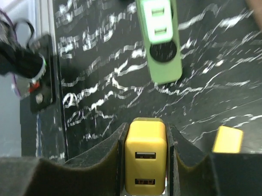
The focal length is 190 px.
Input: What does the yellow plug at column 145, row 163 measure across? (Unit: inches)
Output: approx. 1.0 inches
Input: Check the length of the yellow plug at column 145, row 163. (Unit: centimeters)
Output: approx. 4.8 centimeters
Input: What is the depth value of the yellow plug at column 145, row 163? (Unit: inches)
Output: approx. 4.3 inches
